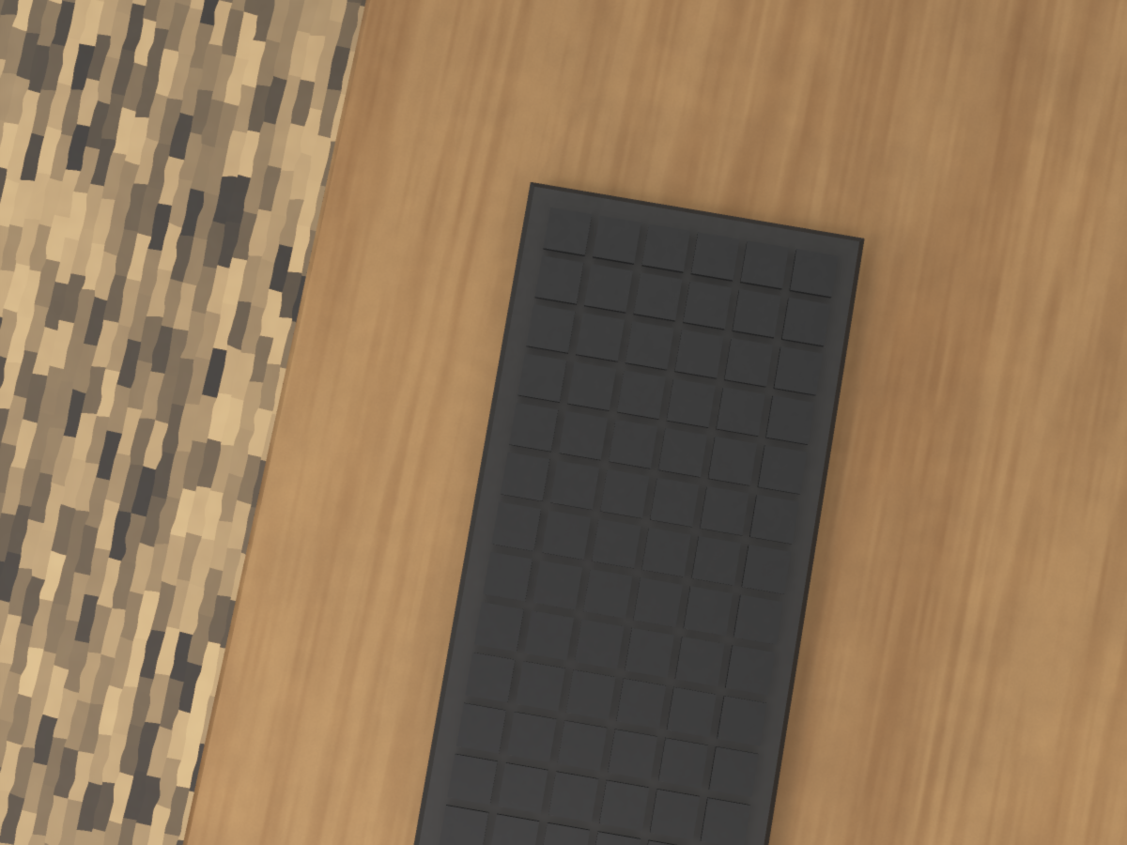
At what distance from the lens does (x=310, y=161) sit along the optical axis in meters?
1.686

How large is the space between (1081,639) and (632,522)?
7.00 inches

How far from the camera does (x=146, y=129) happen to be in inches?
66.46

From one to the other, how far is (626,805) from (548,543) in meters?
0.101

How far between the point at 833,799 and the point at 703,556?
0.346ft

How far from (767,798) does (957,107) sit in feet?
0.911

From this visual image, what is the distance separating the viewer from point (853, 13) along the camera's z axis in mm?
762

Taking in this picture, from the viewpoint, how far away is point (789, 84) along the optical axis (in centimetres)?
75.9

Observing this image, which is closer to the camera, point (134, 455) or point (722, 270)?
point (722, 270)

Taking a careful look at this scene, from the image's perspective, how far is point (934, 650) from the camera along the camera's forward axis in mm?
738

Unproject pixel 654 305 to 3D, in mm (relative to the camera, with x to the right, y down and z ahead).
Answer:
(34, -44, 733)

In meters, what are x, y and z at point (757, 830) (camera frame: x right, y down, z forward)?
(0.072, 0.151, 0.717)

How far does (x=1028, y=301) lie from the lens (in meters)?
0.751

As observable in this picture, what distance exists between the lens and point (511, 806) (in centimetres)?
71.5

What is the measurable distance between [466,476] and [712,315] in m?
0.113

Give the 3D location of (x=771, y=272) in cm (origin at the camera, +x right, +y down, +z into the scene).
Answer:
(7.9, -5.7, 73.5)

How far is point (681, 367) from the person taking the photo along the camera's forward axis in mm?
731

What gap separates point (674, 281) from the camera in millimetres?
734

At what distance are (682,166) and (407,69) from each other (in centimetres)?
11.5
